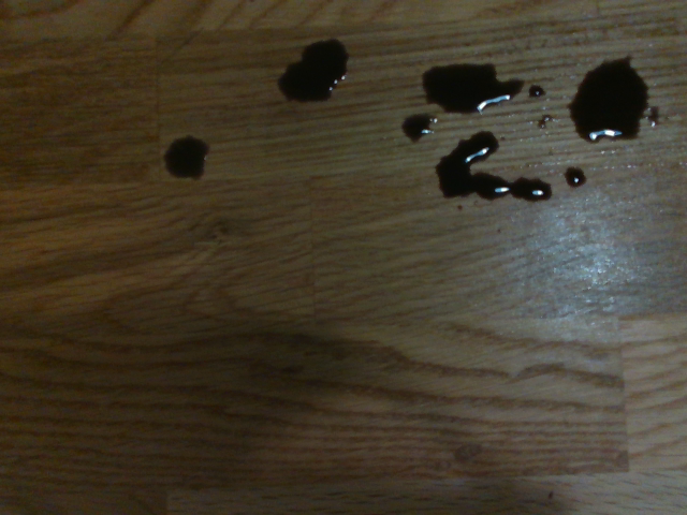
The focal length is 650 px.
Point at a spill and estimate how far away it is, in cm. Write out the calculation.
Pixel: (308, 79)
Opposite edges: (291, 99), (344, 46)
Span in the image = √((344 - 291)² + (99 - 46)²) = 75 px
Real span ≈ 2.7 cm
Depth = focal length × real span / span in the image = 650 × 2.7 / 75 = 23.4 cm
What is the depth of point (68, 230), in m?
0.229
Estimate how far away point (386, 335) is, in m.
0.227
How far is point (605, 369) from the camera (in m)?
0.226
